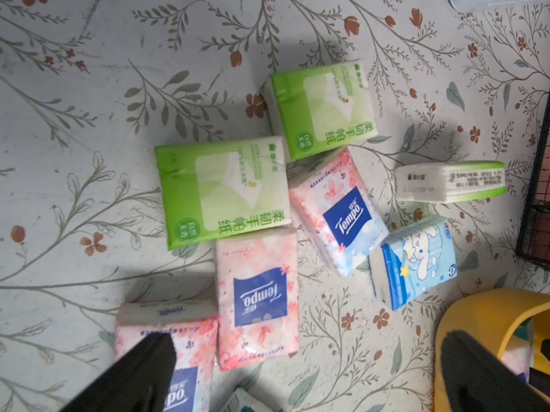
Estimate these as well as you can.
the pink pocket tissue packet at (344, 224) less than 19 cm from the end effector fingertips
Answer yes or no.
yes
Estimate the left/right move needed to align the gripper with the green packet at (225, 190).
left 4.4 cm
tcp to the green packet at (225, 190) along the approach axis, how far
8.2 cm
